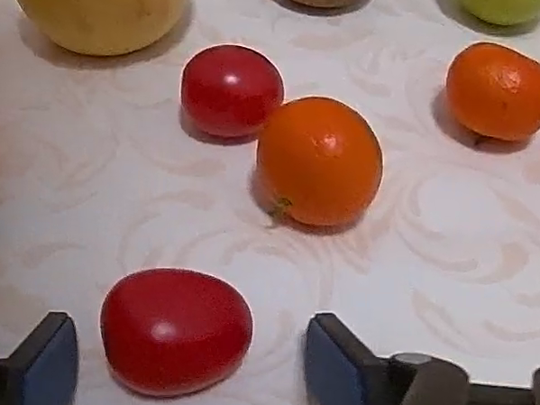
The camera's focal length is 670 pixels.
1. If I'm looking through this camera, how far away is the red cherry tomato seen at (175, 328)?
(a) 59 mm
(b) 147 mm
(c) 94 mm
(b) 147 mm
2. Let's figure out how wide the red cherry tomato seen at (175, 328) is.
(a) 61 mm
(b) 35 mm
(c) 107 mm
(b) 35 mm
